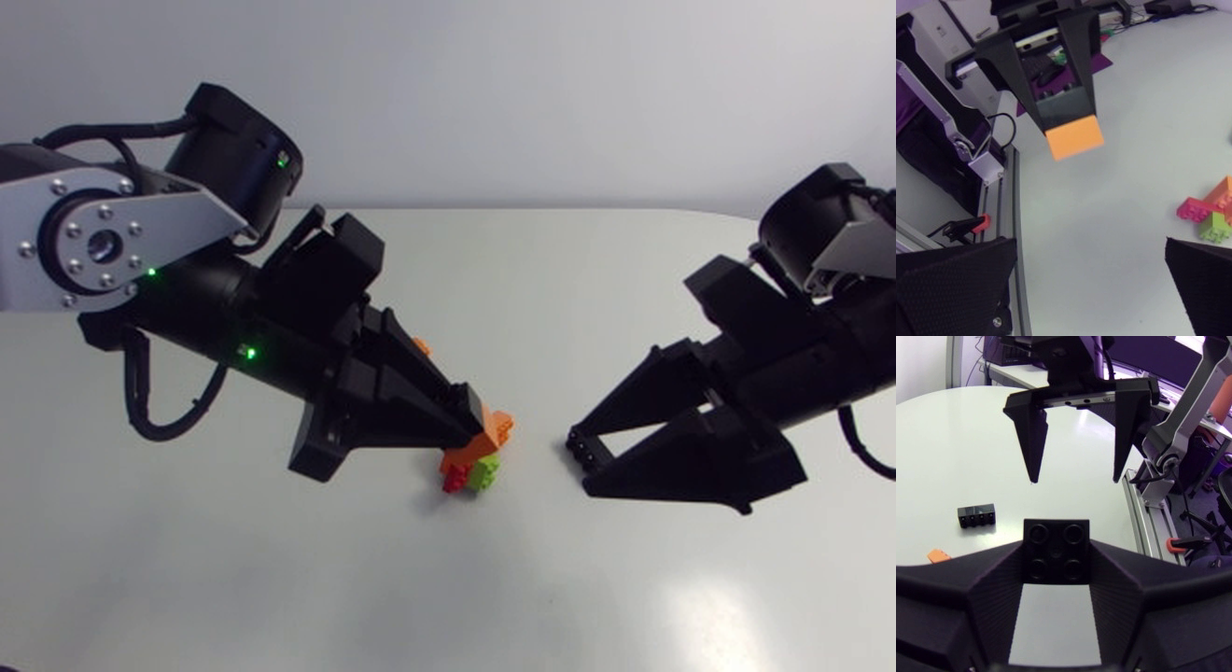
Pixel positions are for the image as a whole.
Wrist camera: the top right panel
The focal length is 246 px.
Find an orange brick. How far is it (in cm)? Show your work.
Position in the image: (1074, 138)
Opposite edges: (1048, 146), (1099, 129)
Apparent size = √((1099 − 1048)² + (146 − 129)²) = 54 px
True size ≈ 3.2 cm
Depth = focal length × true size / apparent size = 246 × 3.2 / 54 = 14.6 cm
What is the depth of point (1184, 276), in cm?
9.2
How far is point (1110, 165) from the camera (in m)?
0.420
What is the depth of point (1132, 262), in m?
0.295
